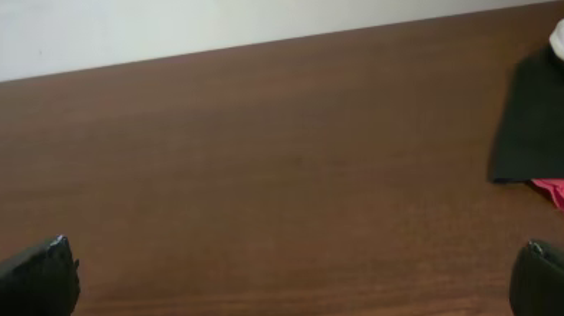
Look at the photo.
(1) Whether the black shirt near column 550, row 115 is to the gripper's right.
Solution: Yes
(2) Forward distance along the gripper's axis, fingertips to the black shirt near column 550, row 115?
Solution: Approx. 27.7 centimeters
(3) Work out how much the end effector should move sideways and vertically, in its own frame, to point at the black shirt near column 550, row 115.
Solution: Right 21.4 centimeters; down 11.1 centimeters
